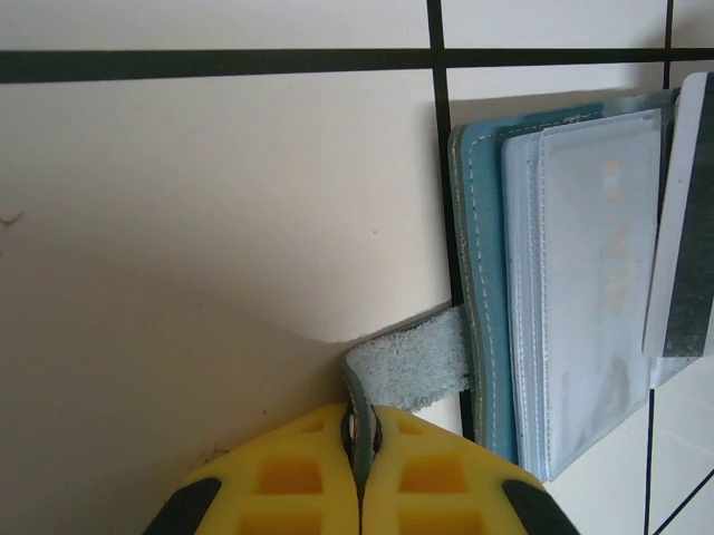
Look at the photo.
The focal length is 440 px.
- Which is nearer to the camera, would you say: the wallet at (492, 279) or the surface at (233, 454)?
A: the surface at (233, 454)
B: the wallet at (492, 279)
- A
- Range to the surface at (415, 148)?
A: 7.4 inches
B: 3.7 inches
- B
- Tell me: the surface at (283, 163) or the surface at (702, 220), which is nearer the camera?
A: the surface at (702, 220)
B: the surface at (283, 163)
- B
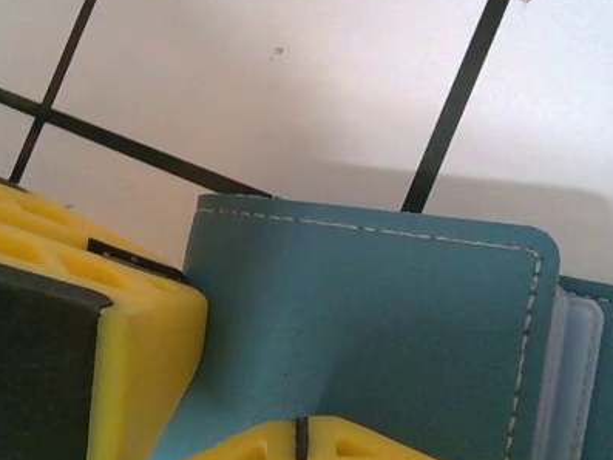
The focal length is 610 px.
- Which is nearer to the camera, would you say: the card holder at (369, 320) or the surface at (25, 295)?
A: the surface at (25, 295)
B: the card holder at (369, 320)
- A
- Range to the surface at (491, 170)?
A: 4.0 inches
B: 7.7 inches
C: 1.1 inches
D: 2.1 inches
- A
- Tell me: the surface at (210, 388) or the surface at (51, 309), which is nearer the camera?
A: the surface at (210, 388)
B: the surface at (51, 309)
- B
